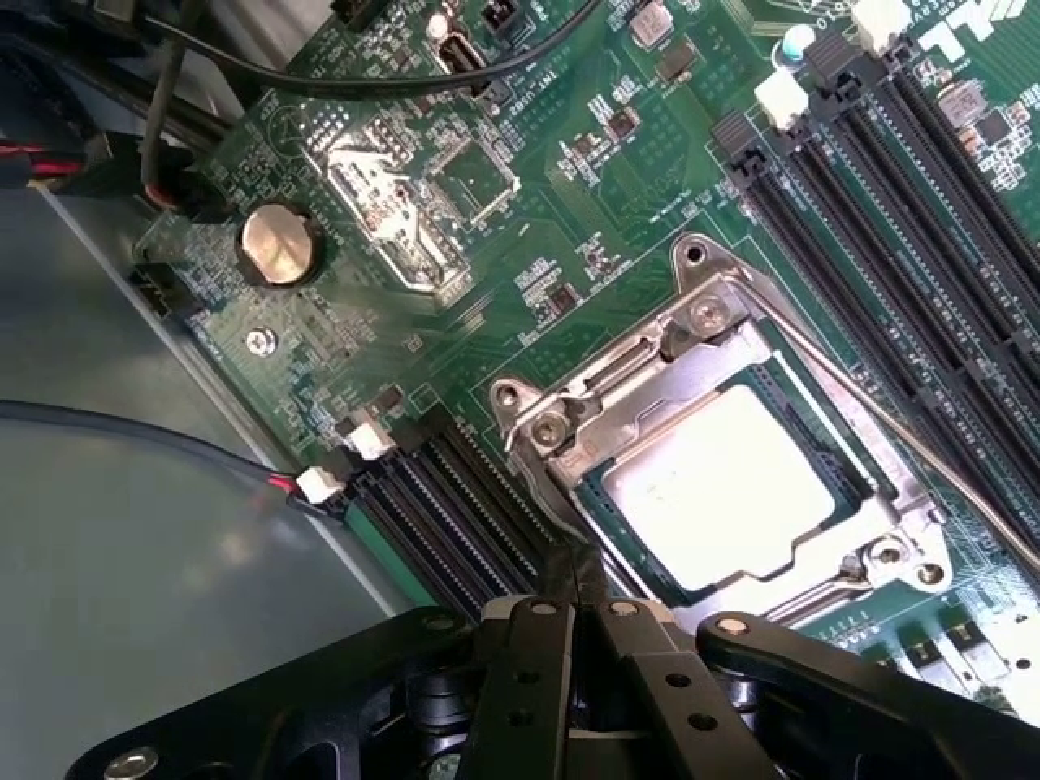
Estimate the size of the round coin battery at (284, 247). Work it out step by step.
Actual size ≈ 2.1 cm
Edge pixels: (254, 212), (308, 275)
Size in the image = √((308 − 254)² + (275 − 212)²) = 83 px
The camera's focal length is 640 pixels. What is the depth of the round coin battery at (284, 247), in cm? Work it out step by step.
Distance from the camera = focal length × actual size / size in the image = 640 × 2.1 / 83 = 16.2 cm
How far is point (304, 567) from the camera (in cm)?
16.7
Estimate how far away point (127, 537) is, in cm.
13.2
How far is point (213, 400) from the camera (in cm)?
17.6
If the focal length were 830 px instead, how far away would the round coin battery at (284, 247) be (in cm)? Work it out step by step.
Distance from the camera = focal length × actual size / size in the image = 830 × 2.1 / 83 = 21.0 cm
